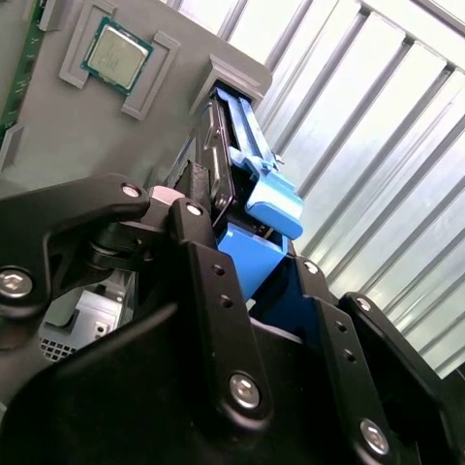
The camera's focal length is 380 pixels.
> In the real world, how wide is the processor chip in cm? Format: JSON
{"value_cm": 3.6}
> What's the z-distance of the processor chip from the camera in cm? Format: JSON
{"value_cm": 25.7}
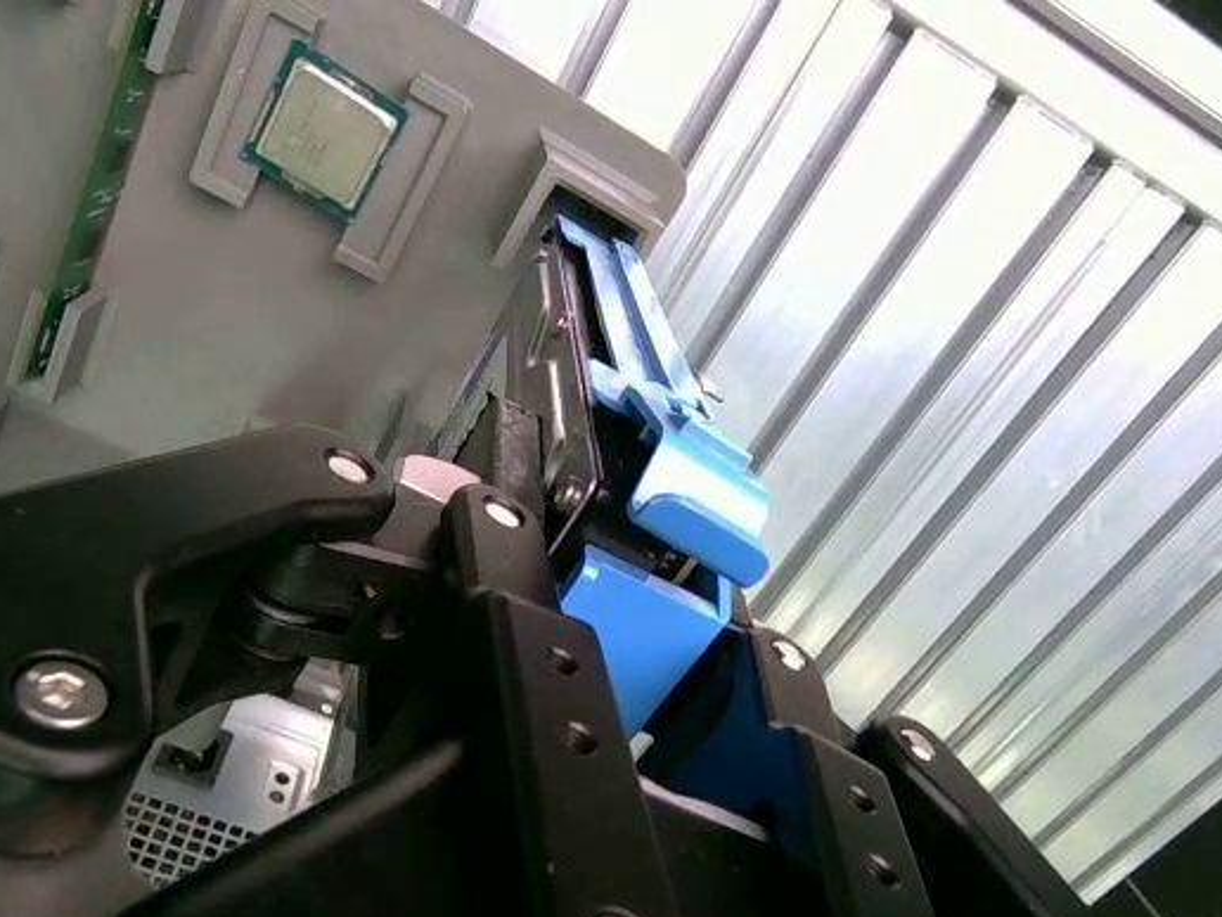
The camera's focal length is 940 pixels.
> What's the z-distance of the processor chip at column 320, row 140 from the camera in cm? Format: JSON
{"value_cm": 27.2}
